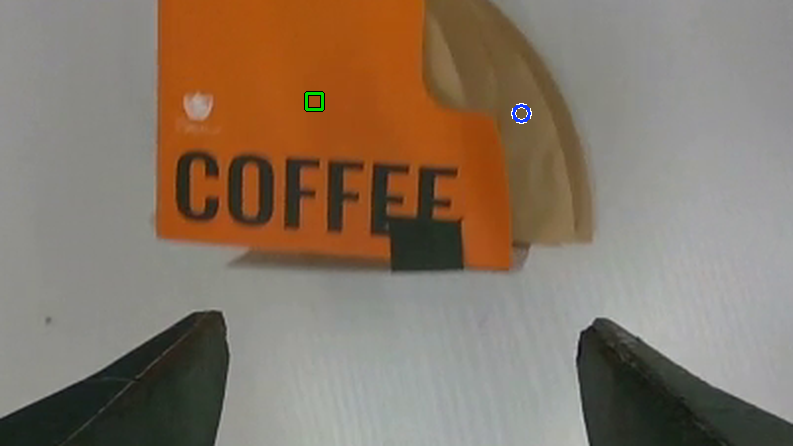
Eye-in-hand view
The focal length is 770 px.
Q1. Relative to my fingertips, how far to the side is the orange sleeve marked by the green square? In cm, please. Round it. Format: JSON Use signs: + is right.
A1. {"right_cm": -3}

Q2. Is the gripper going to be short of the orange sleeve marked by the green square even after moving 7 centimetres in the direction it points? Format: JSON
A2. {"value": true}

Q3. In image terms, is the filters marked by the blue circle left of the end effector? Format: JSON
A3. {"value": false}

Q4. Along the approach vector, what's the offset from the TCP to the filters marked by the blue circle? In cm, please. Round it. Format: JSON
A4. {"value_cm": 13}

